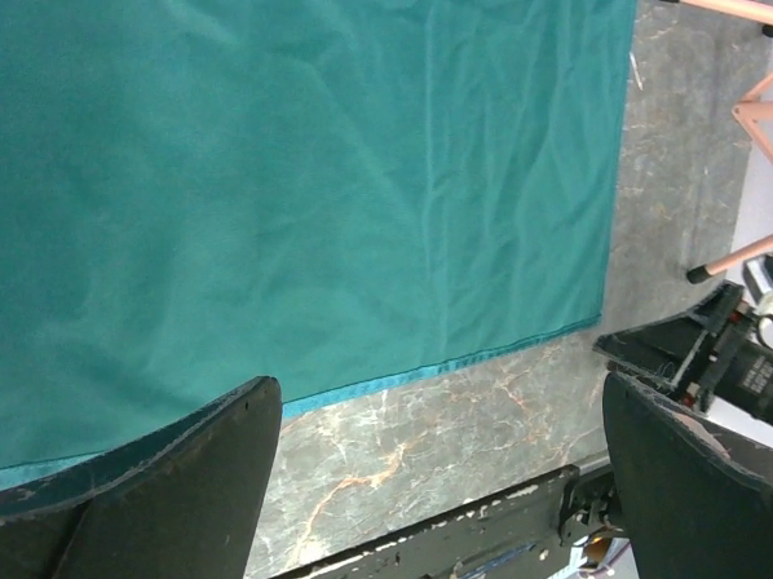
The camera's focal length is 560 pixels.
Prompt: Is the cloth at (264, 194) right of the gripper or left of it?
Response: My answer: left.

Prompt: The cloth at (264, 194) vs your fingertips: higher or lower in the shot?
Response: In the shot, the cloth at (264, 194) appears higher than the fingertips.

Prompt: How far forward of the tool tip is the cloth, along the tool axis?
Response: 141 mm more.

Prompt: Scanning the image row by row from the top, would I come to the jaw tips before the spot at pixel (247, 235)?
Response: No.

